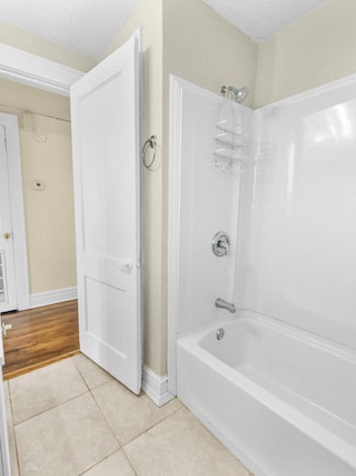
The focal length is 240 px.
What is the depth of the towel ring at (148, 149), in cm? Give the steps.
Endpoints: (151, 135), (148, 170)
Real span: about 20.2 cm
Apparent span = sqrt((151 - 148)^2 + (170 - 135)^2) = 35 px
Distance = focal length * real span / apparent span = 240 * 20.2 / 35 = 138.5 cm
